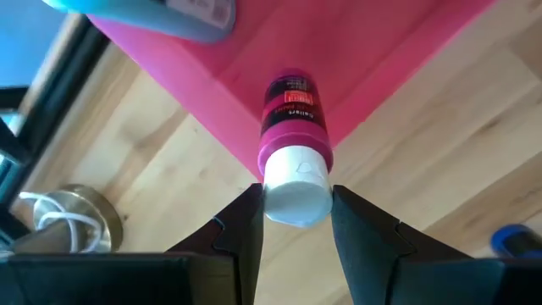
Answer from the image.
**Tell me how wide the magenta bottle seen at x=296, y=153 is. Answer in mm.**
30 millimetres.

